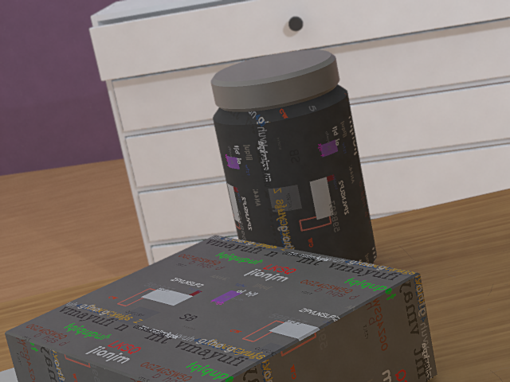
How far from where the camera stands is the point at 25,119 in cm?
382.8

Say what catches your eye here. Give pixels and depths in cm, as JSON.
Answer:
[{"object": "jar", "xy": [292, 155], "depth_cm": 58.0}]

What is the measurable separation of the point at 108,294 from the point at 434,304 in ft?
0.492

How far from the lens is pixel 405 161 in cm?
235.4

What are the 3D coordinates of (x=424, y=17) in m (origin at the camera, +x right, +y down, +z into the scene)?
(0.302, -0.310, 2.204)

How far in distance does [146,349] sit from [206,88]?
1943 mm

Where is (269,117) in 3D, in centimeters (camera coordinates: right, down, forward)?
(0.7, -3.4, 57.8)

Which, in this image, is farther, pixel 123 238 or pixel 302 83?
pixel 123 238

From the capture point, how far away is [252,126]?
0.579m

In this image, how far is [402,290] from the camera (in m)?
0.478

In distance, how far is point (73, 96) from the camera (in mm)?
3771

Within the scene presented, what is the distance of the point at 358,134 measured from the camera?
92.74 inches

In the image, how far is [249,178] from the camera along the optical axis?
0.591 meters

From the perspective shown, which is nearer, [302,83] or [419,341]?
[419,341]

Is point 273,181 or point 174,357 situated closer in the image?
point 174,357

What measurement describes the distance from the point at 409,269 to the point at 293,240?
6.4 centimetres

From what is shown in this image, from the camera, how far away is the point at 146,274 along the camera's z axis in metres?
0.545

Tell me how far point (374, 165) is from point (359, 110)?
0.371ft
